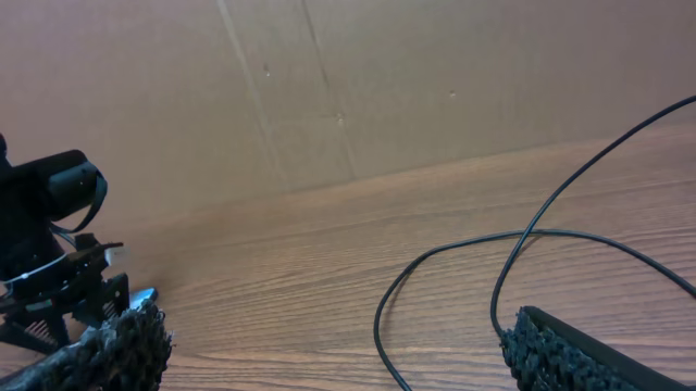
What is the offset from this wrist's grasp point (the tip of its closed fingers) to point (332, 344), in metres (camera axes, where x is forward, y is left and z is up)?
(0.234, 0.012, -0.107)

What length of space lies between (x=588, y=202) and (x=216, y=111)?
0.602m

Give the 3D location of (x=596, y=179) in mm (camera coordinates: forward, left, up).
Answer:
(442, -318, 18)

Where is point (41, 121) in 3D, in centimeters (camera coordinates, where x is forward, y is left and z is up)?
(74.7, 64.8, 15.6)

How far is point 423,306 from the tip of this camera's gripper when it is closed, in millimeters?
267

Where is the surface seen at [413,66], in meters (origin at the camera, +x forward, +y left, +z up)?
(0.555, -0.109, 0.200)

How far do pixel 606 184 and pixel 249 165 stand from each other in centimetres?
57.4

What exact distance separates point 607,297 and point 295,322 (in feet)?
0.942

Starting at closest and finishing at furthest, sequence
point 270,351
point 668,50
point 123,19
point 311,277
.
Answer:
1. point 270,351
2. point 311,277
3. point 668,50
4. point 123,19

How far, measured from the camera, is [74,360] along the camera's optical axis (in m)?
0.063

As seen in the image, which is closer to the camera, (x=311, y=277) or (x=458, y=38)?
(x=311, y=277)

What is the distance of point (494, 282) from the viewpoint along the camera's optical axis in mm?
340

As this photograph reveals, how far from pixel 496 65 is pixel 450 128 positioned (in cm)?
11.5

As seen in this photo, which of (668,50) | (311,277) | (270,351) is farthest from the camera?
(668,50)

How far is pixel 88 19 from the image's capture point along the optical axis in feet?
2.058

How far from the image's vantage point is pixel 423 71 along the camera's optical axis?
554 mm

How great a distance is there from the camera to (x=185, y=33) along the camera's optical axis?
604 millimetres

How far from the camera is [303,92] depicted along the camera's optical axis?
1.996ft

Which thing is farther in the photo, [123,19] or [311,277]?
[123,19]

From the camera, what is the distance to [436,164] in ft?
2.022

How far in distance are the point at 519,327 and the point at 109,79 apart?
2.646ft

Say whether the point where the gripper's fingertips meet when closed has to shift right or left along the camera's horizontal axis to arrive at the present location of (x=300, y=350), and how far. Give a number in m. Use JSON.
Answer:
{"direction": "left", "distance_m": 0.042}

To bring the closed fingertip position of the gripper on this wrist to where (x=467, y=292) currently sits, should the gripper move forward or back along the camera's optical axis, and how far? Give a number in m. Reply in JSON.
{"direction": "forward", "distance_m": 0.245}

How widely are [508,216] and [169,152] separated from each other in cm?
64.0

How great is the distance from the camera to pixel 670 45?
0.477 metres

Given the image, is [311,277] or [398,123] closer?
[311,277]

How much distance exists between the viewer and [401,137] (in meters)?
0.608
